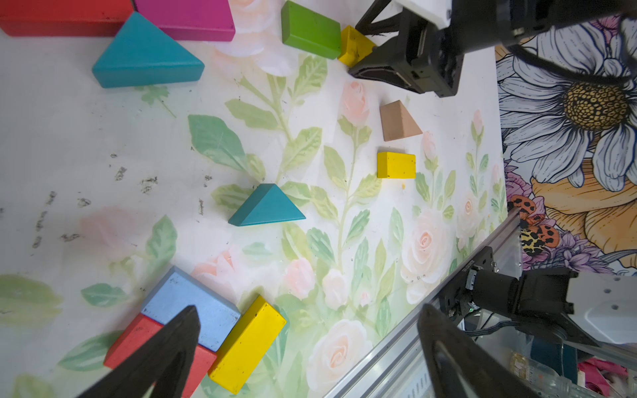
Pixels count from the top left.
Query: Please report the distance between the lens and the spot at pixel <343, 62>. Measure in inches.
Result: approximately 9.7 in
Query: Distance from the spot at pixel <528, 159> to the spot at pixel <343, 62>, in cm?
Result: approximately 57.6 cm
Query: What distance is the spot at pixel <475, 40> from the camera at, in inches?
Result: approximately 6.8 in
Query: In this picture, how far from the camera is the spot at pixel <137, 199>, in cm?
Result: approximately 15.0 cm
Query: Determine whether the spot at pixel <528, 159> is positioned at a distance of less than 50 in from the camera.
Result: yes
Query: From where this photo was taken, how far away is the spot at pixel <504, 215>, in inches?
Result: approximately 20.5 in
